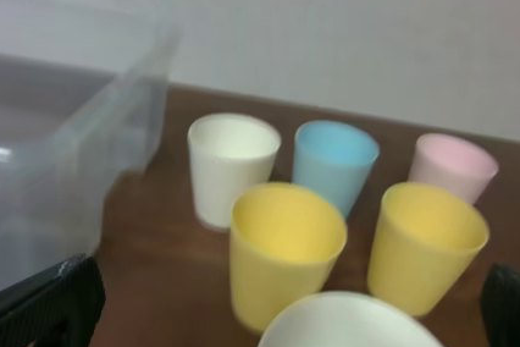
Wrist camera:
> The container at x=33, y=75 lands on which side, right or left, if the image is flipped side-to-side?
right
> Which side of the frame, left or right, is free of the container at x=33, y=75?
right
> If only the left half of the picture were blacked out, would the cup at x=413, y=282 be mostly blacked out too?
no
